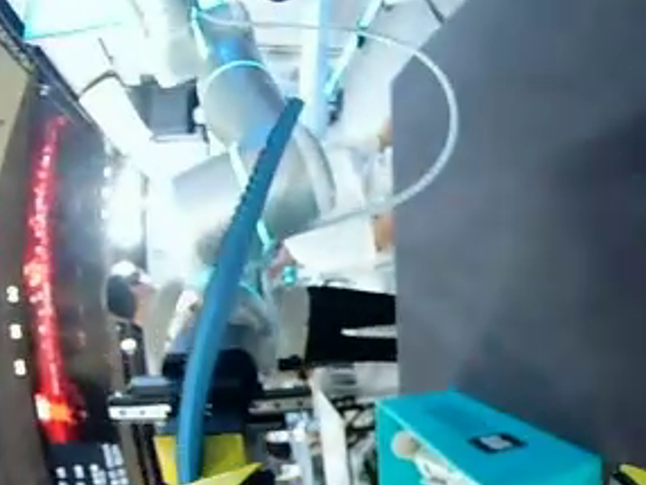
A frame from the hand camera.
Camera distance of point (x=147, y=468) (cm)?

621.5cm.

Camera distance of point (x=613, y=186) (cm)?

38.7cm.

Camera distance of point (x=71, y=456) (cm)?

585.3cm.

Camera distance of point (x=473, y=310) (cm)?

67.3cm.

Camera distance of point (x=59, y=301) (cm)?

597.7cm.

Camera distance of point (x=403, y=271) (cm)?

98.6cm.

